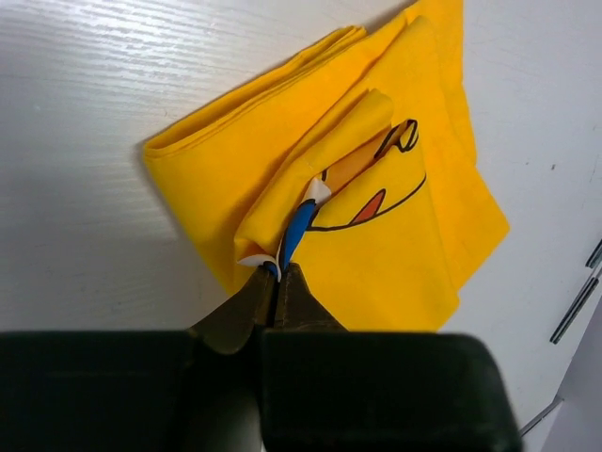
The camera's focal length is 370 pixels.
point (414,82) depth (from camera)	7.2 inches
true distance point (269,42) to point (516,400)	25.5 inches
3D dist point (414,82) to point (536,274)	13.4 inches
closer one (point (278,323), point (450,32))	point (278,323)
